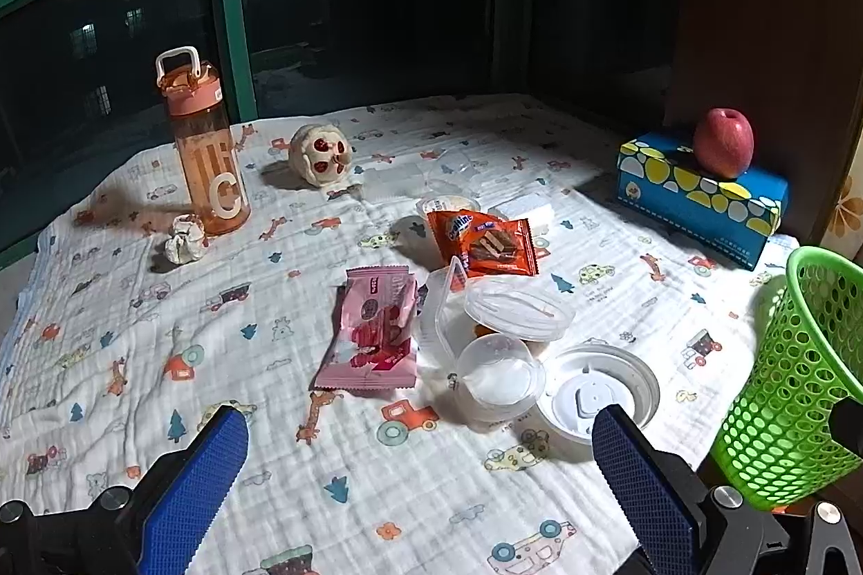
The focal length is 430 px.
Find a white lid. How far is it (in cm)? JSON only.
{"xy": [526, 323], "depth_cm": 32.9}
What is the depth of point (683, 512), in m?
0.06
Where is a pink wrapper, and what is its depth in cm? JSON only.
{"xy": [373, 354], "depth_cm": 32.0}
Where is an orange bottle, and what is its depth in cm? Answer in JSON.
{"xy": [192, 89], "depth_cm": 37.4}
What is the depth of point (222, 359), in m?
0.34
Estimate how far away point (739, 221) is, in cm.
38.1
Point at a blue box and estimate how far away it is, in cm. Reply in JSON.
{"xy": [660, 180], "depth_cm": 44.9}
